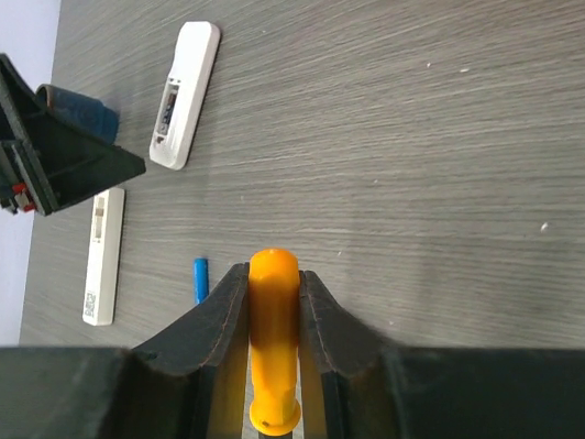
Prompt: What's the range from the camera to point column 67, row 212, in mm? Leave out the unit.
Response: 583

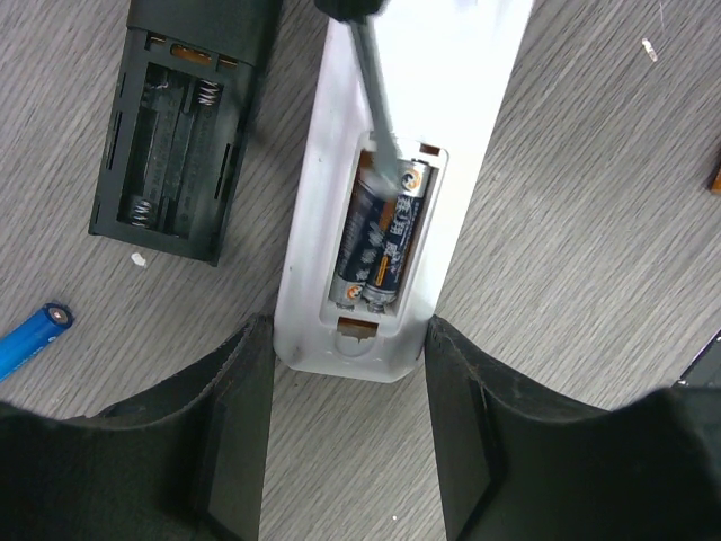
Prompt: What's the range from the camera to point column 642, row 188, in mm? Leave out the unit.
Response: 159

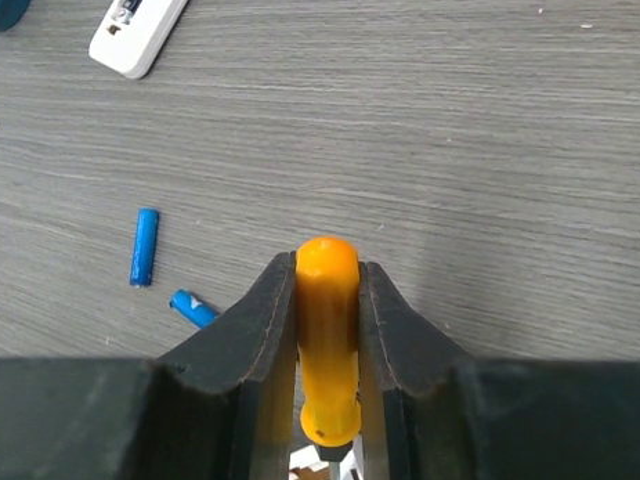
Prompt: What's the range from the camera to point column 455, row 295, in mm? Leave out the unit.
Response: 226

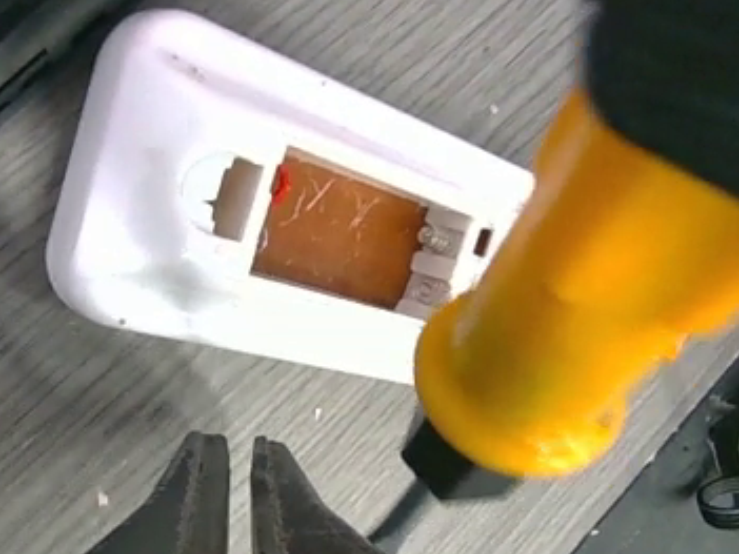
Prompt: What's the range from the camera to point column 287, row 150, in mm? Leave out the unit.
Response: 138

